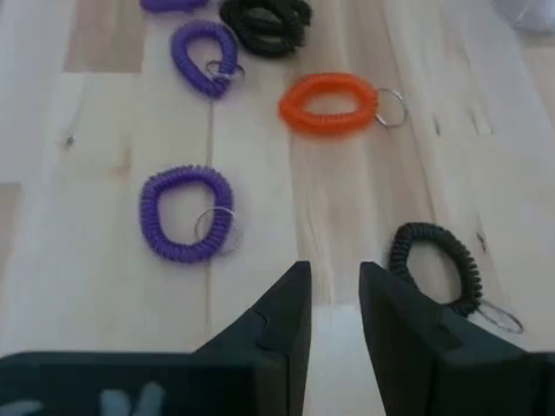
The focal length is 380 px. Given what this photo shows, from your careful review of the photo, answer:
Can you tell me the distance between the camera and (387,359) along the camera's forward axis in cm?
8.0

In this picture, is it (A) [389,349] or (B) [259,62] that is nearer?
(A) [389,349]

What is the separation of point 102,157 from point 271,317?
0.173 m

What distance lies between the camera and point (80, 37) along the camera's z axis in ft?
0.799

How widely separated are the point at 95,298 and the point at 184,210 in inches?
2.27

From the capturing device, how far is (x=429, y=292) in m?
0.186

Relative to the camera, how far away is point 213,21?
10.00 inches

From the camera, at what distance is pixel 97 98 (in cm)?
22.5

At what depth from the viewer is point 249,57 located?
24.3cm

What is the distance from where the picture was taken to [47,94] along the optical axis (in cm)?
22.4

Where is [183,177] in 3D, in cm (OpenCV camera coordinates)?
(-4.9, -1.6, 20.0)

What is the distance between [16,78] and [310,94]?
0.567 feet

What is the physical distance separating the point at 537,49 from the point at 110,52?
0.968 ft

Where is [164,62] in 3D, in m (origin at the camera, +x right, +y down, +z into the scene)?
(-0.070, -0.090, 0.238)

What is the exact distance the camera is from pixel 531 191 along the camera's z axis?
0.698 ft

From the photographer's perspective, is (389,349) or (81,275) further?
(81,275)

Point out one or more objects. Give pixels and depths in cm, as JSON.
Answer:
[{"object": "black keychain", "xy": [438, 266], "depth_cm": 19.1}]
